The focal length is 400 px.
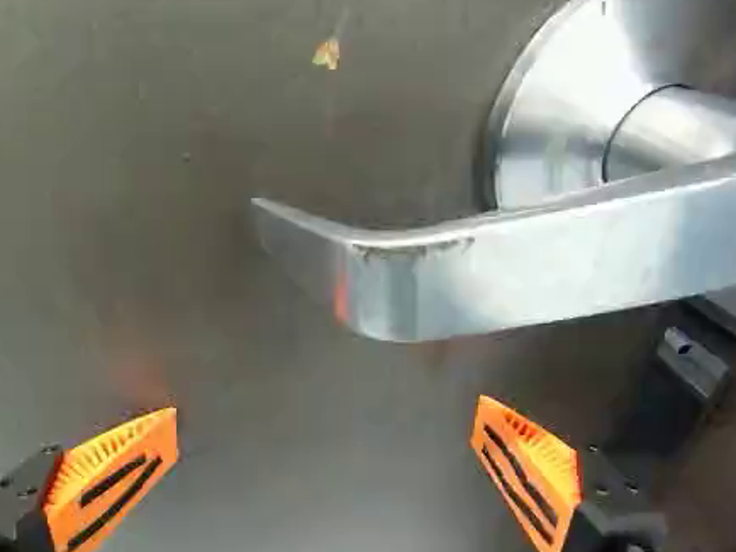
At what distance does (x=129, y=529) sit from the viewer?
167mm

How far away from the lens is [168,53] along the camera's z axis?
121 mm

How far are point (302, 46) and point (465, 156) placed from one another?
0.244 ft

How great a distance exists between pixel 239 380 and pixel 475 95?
0.475ft

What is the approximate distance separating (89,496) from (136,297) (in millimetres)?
67

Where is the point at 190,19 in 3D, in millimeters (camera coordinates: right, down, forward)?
(-53, -75, 121)

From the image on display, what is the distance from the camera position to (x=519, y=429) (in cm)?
15.5

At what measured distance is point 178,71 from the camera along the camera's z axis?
0.406ft

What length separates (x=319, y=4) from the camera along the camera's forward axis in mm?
133

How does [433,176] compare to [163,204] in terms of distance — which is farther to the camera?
[433,176]

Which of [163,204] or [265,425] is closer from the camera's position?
[163,204]

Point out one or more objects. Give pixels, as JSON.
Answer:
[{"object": "lever handle", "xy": [570, 258]}]

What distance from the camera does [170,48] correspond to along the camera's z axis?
12.1 cm

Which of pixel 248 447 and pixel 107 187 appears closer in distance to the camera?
pixel 107 187

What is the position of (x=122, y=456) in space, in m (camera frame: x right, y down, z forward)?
(-0.089, 0.065, 0.130)

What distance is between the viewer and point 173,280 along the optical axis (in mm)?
139

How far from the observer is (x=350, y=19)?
0.455ft

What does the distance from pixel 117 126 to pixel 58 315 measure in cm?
6.7
